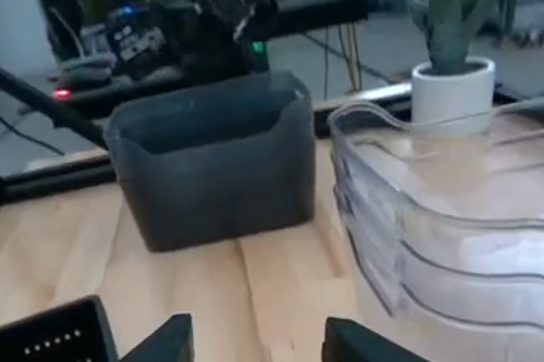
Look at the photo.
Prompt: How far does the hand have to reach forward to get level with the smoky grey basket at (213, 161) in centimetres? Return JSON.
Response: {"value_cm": 35.0}

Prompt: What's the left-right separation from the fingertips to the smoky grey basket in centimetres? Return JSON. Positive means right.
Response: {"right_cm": -1.5}

